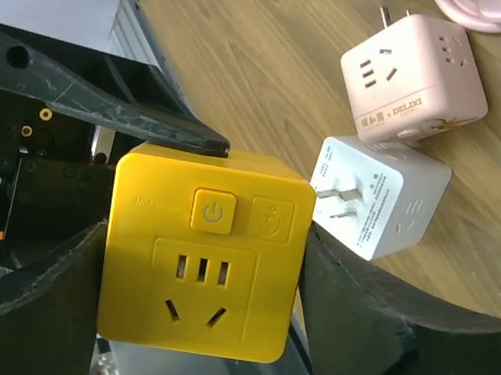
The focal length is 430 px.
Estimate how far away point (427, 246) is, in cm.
28.5
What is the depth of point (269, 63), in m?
0.41
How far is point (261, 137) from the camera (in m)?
0.42
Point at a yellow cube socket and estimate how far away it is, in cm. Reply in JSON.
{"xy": [208, 230], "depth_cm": 12.7}
